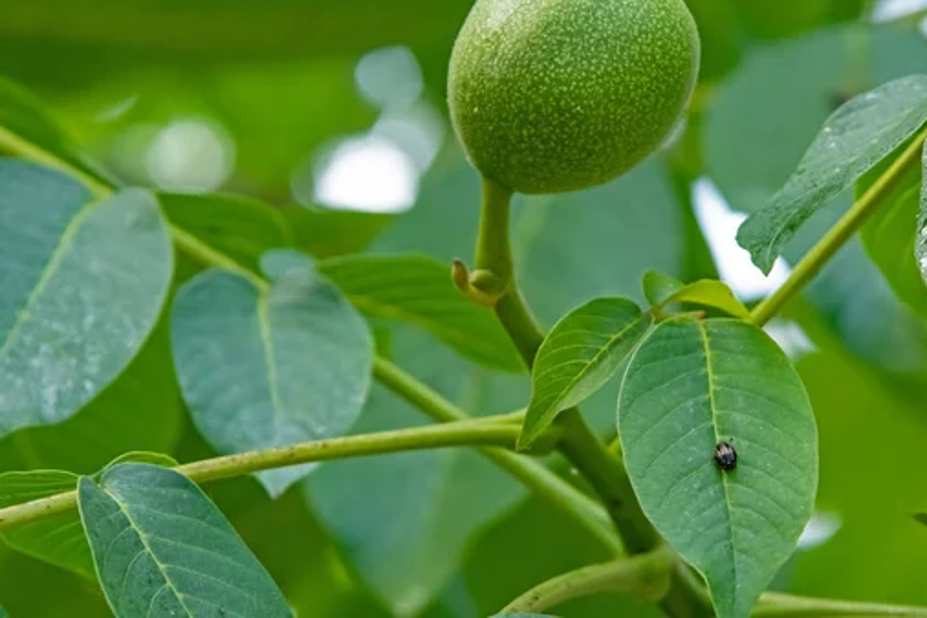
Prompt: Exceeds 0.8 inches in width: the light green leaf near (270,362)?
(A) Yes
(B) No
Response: (A)

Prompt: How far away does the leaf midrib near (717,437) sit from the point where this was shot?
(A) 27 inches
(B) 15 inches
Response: (B)

